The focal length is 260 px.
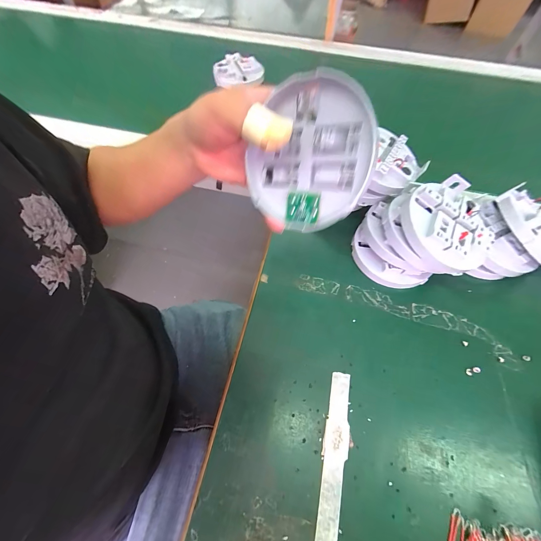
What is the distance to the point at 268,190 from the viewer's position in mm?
223

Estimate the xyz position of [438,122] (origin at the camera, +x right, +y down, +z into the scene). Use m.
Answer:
(0.487, -0.428, 0.758)

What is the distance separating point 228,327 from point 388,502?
0.302 meters

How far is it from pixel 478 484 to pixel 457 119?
0.871 m

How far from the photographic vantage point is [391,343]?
0.289 meters

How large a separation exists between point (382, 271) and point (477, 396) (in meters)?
0.158

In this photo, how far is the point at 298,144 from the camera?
204 millimetres

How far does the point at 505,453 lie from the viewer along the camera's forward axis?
24.7cm

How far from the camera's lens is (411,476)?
9.31 inches

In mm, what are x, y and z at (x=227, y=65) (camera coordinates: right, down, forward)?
(-88, -417, 532)

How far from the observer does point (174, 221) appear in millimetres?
535

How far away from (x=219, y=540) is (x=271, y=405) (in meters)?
0.107

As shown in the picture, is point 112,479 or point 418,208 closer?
point 112,479

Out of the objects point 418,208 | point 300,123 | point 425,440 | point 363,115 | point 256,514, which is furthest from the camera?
point 418,208

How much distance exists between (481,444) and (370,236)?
0.763ft

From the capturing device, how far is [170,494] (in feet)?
1.085

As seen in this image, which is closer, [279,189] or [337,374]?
[279,189]

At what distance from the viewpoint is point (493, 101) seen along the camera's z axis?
2.235ft

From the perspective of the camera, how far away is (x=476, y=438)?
25.2 cm

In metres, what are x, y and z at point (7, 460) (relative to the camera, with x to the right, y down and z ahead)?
(-0.197, 0.142, 0.196)

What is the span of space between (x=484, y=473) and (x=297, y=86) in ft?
1.192

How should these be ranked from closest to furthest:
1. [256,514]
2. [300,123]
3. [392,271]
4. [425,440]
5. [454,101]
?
1. [300,123]
2. [256,514]
3. [425,440]
4. [392,271]
5. [454,101]

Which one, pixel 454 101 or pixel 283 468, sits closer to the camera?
pixel 283 468
